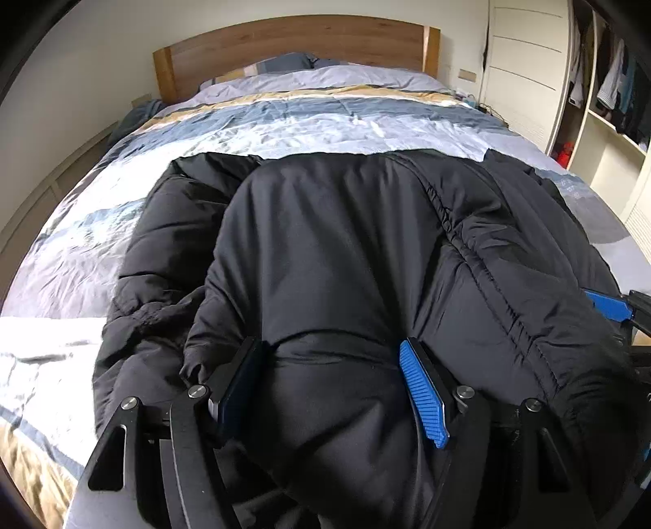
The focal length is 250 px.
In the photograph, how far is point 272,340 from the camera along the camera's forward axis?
11.0 centimetres

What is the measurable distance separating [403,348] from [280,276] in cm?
6.8

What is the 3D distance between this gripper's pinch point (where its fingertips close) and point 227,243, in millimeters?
79

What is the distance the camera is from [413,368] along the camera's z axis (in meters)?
0.094

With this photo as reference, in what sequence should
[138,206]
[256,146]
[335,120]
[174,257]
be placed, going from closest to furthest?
[174,257] → [138,206] → [256,146] → [335,120]

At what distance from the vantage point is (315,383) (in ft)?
0.315

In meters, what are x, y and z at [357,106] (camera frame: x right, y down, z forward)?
(0.089, -0.558, 0.679)

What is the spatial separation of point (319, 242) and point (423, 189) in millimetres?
75

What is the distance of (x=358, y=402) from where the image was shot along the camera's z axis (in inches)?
3.57

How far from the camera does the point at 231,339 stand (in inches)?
4.49

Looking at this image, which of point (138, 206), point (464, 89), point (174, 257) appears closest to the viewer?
point (174, 257)

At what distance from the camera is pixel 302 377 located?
98 mm

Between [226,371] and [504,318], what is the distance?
124 millimetres

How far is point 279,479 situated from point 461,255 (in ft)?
0.459

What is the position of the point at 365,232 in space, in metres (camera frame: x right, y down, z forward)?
(0.019, -0.024, 0.132)

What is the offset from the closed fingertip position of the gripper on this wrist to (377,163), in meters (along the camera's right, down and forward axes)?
(0.031, -0.110, 0.022)

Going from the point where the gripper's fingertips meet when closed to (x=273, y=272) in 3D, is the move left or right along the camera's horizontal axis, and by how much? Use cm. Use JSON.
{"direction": "left", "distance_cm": 2.8}

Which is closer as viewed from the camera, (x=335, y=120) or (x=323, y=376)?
(x=323, y=376)

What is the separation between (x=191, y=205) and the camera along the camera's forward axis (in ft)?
0.532

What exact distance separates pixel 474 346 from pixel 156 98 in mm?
1895

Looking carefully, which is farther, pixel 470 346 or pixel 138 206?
pixel 138 206

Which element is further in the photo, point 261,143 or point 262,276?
point 261,143

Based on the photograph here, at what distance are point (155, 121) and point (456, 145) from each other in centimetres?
126.5

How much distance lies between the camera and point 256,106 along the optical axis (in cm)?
70.1

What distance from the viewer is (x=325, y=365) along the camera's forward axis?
10.2cm

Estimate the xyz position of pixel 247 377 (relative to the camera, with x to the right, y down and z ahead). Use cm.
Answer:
(-3.1, 3.8, 8.6)

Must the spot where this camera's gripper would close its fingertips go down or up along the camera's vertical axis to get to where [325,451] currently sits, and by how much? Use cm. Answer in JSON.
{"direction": "down", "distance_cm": 3.3}
